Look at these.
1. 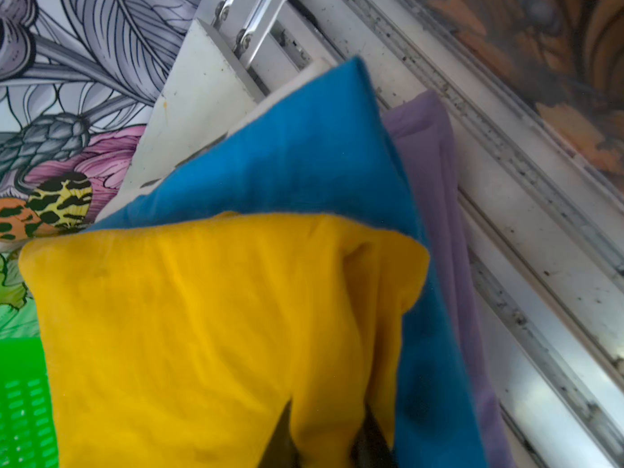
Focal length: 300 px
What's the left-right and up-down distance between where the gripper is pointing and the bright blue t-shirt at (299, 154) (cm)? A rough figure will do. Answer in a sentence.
To aim the arm at the bright blue t-shirt at (299, 154), jog it 1 cm to the left and 7 cm up.
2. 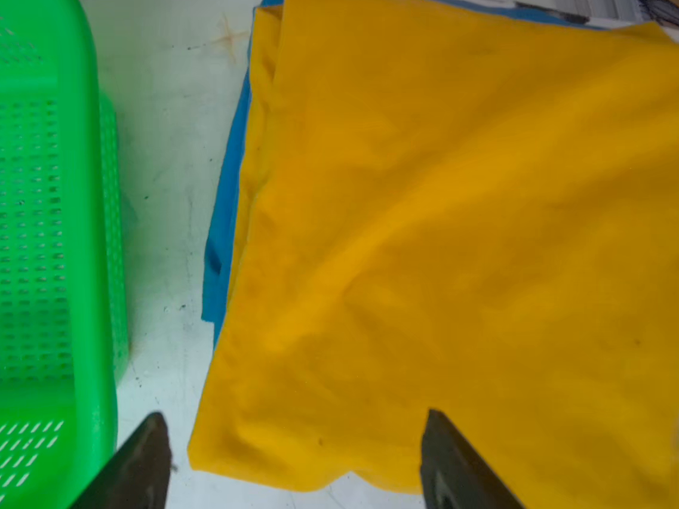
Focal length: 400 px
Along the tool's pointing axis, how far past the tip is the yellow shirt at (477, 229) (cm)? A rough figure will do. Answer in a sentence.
Along the gripper's pointing direction, the yellow shirt at (477, 229) lies ahead of the fingertips by 9 cm.
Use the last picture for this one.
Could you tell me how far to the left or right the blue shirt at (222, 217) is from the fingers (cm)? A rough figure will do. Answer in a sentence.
The TCP must translate sideways to align with the blue shirt at (222, 217), by 4 cm to the left.
